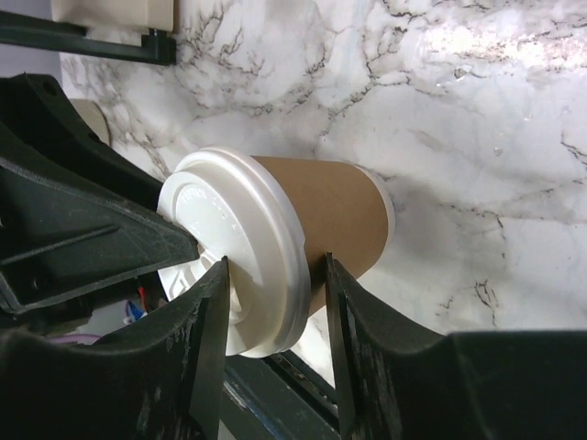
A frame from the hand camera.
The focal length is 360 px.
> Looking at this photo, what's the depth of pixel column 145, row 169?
About 39.9 cm
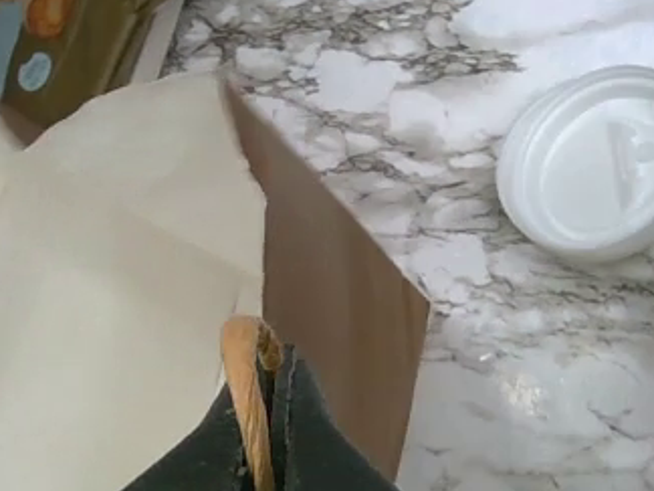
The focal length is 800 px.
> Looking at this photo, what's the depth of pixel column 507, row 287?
About 42.0 cm
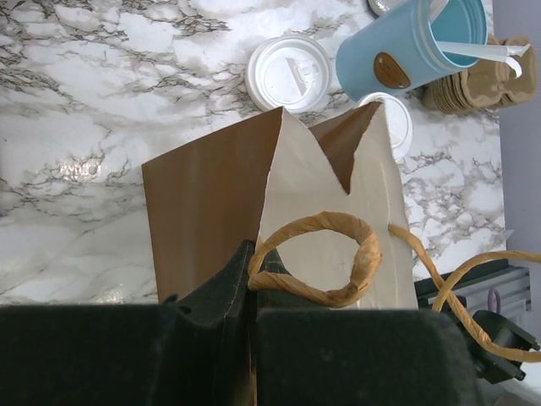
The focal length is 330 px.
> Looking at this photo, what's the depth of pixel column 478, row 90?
About 50.2 cm
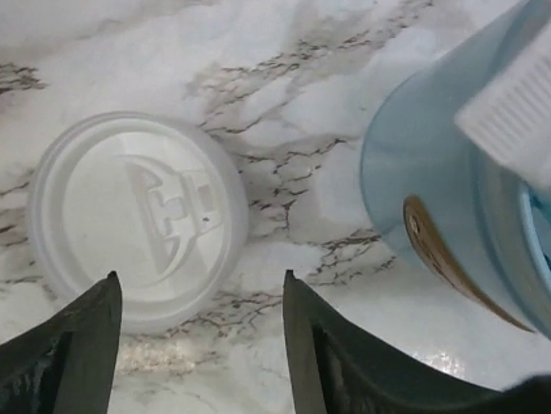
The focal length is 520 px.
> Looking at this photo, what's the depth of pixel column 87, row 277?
About 22.1 cm
